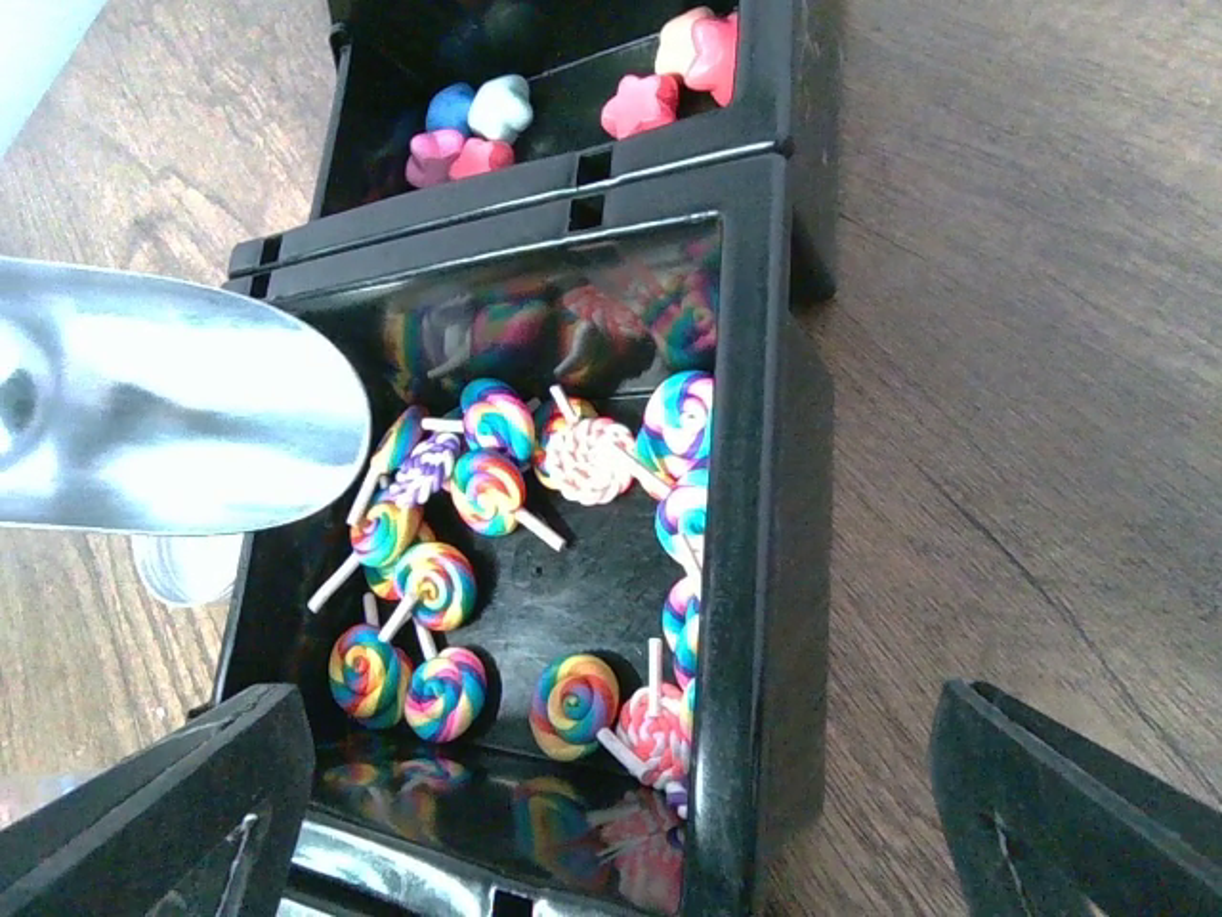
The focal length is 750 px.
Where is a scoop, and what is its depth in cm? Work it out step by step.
Position in the image: (172, 405)
Edges: (174, 533), (189, 283)
Size in the image = √((189 - 174)² + (533 - 283)²) = 250 px
Physical size ≈ 5.6 cm
Distance from the camera = focal length × physical size / size in the image = 750 × 5.6 / 250 = 16.8 cm
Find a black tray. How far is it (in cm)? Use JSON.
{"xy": [447, 849], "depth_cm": 11.8}
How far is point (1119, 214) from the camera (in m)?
0.161
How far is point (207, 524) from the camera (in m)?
0.163
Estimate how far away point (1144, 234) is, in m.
0.157
